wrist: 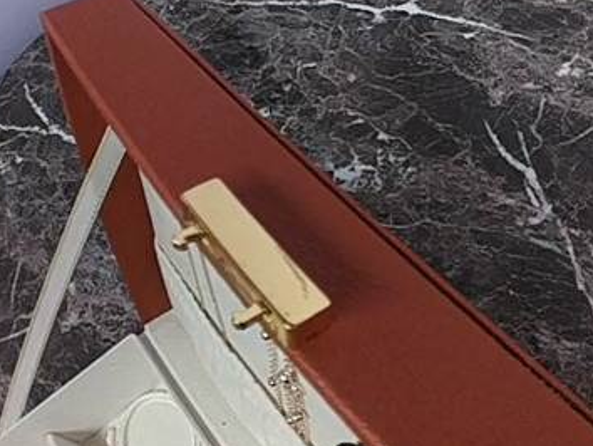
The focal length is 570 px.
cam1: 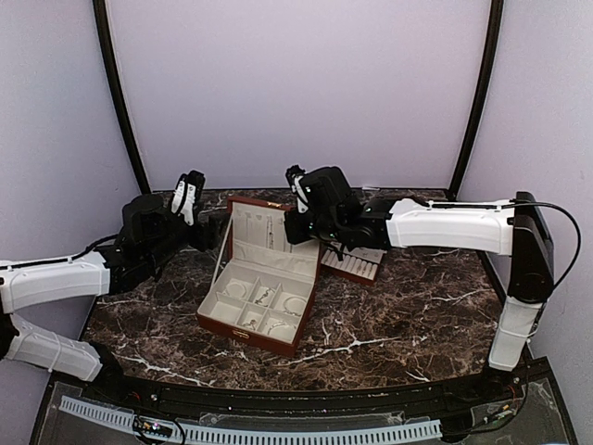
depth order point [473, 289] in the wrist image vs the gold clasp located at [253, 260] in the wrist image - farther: point [473, 289] in the wrist image
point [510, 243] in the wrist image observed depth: 12.3 in
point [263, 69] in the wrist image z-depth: 17.0 in
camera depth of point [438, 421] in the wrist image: 3.0 in
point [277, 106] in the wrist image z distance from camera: 16.1 in
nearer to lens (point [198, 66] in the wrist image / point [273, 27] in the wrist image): point [198, 66] in the wrist image
